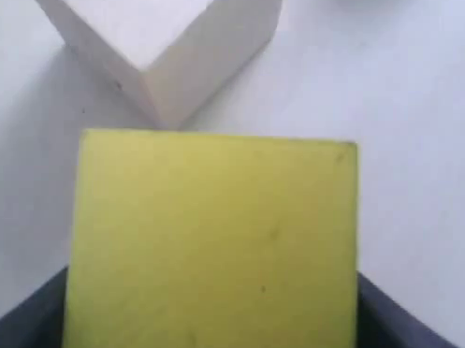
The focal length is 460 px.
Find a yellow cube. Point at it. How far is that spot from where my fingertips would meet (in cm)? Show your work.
Where the fingertips would meet: at (218, 297), depth ≈ 12.0 cm
Yellow cube: at (211, 296), depth ≈ 8.2 cm
Forward = object depth - fingertip depth = 8.2 - 12.0 = -3.8 cm
Right of the fingertips ≈ -0.2 cm
Down from the fingertips ≈ -1.0 cm
Distance = √(forward² + right² + down²) = √((-3.8)² + (-0.2)² + (-1.0)²) = 3.9 cm
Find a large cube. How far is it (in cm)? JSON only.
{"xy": [168, 34], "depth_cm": 16.0}
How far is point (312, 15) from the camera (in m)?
0.25
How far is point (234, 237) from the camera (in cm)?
8.4
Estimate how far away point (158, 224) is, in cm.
8.4
